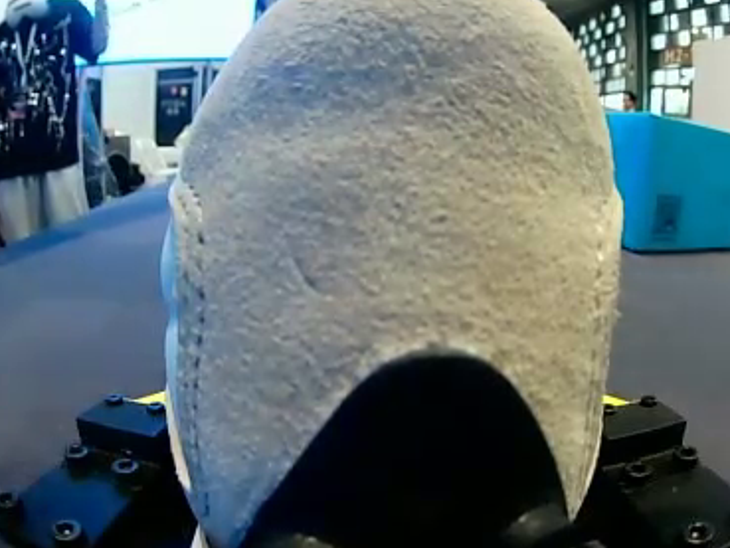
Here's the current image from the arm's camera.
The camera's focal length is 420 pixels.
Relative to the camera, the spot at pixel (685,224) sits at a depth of 0.35m.
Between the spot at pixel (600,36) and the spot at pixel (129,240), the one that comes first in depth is the spot at pixel (129,240).
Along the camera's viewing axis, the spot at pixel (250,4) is 1.59m out.
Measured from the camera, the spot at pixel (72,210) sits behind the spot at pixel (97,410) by 1.15m.
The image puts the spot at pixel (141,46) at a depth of 1.47m.
